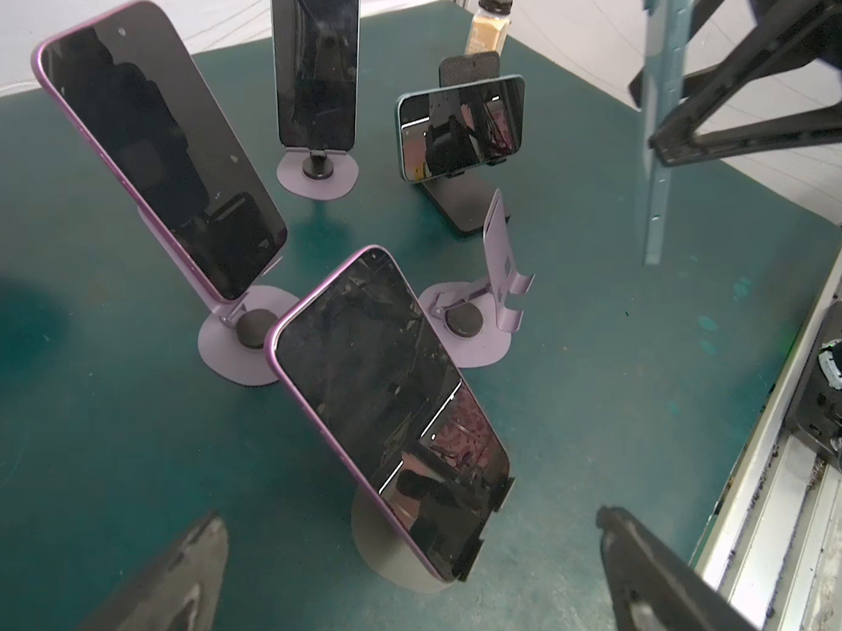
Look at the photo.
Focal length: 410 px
Of the grey round stand at pixel (x=389, y=552) and the black stand at pixel (x=463, y=201), the object located farther from the end-effector's fingertips is the black stand.
In this shot, the vertical image direction of the purple phone with respect to the black stand at pixel (x=463, y=201) is down.
